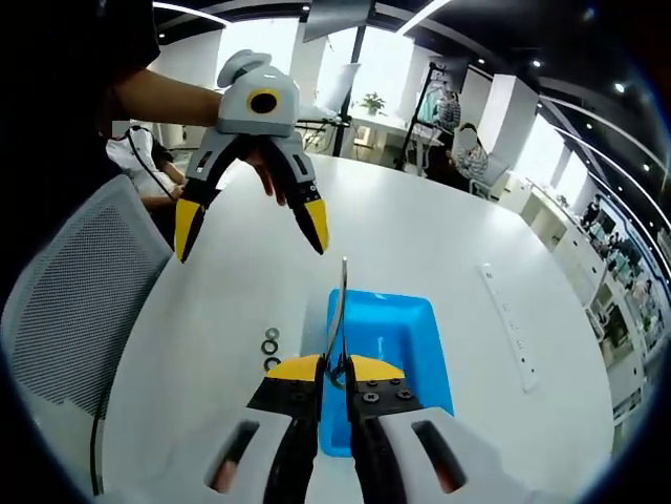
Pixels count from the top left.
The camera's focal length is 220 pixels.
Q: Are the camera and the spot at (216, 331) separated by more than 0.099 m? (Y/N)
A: Y
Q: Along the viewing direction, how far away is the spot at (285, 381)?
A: About 0.077 m
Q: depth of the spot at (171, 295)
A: About 0.234 m
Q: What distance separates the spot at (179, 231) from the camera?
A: About 0.148 m
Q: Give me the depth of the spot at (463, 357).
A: About 0.251 m
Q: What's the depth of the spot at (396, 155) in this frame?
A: About 2.488 m
